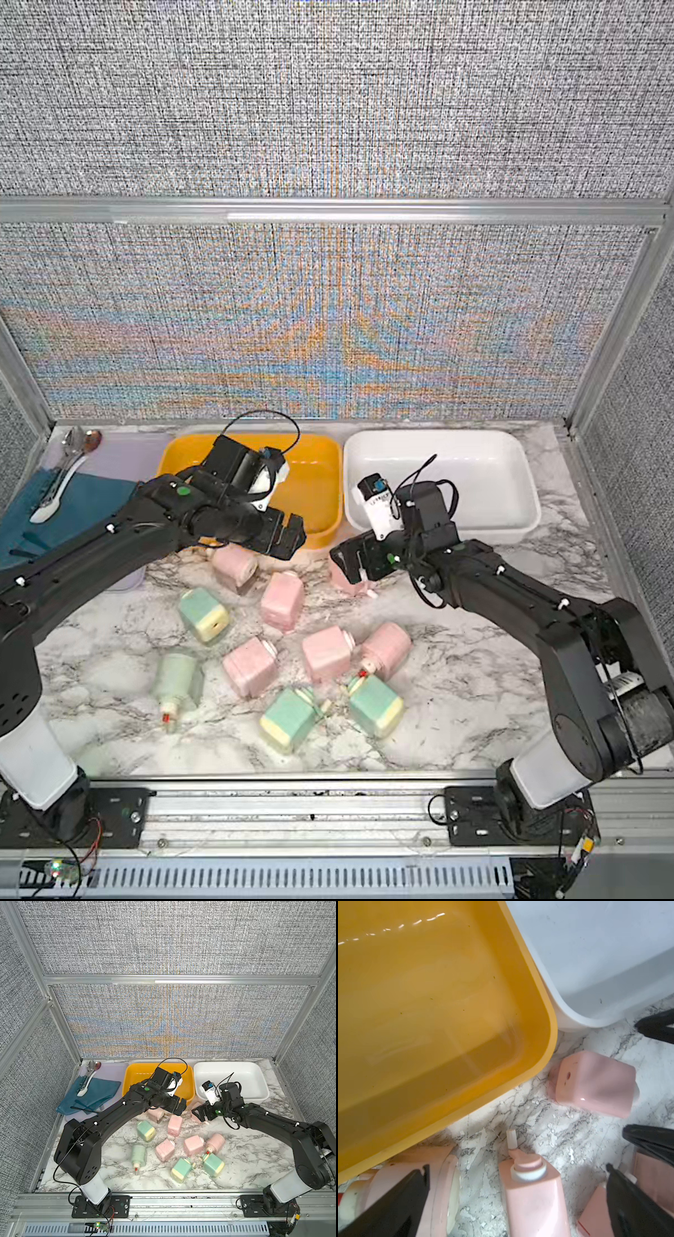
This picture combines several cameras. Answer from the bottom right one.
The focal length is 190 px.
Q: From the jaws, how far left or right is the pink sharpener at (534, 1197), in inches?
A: Right 0.7 in
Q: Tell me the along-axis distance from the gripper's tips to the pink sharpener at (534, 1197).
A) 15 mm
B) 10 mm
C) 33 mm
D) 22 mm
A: C
